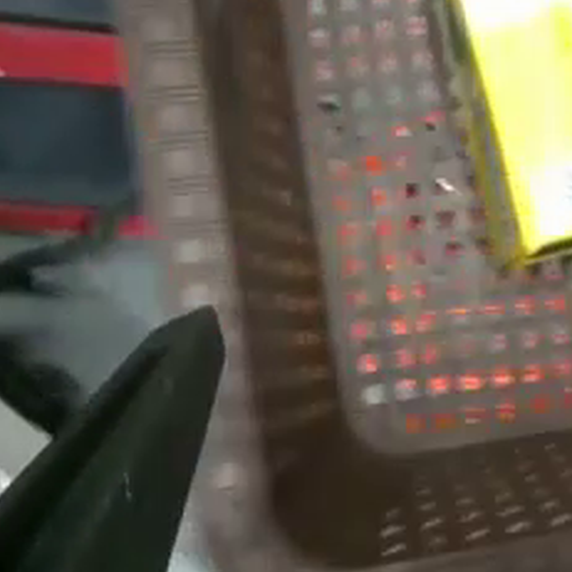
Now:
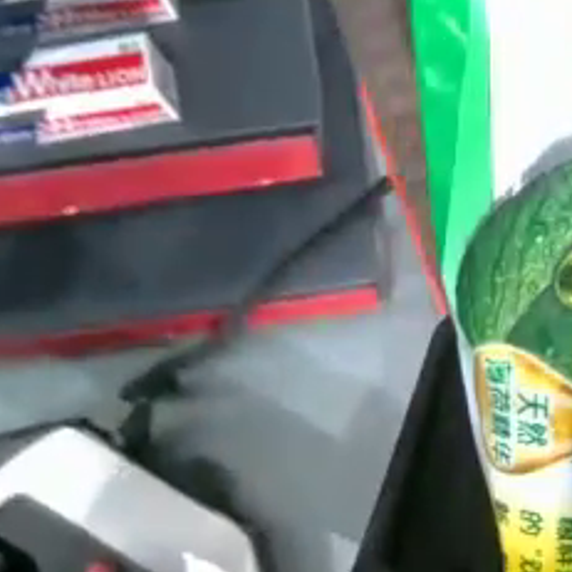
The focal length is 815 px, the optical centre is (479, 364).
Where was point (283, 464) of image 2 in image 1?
hidden
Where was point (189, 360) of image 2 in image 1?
[50, 258]
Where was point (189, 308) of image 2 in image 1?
[60, 202]
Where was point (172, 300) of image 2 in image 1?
[42, 190]
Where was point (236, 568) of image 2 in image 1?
hidden
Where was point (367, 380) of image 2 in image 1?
hidden
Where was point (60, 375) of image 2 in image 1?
out of view
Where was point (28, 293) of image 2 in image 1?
out of view
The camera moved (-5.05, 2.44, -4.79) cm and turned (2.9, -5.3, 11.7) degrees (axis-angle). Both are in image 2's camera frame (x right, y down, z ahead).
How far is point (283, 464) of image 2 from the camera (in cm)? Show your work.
In image 1: hidden, so can't triangulate
Depth by eye ≈ 109.6 cm
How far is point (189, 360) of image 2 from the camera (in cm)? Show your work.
In image 1: (50, 258)
Lens distortion: small
Without the rotation = (50, 258) rotated by (-2.9, 5.3, -11.7) degrees = (135, 381)
Parallax in x = 135 - 189 = -54 px
Pixels from centre = 135 - 479 = -344 px
Depth = (focal length * move right - pixels from centre * move ahead) / parallax = (815 * (-5.05) - (-344) * (-4.79)) / (-54) = (-4115.75 - 1647.76) / (-54) = -5763.51 / (-54) = 106.7 cm
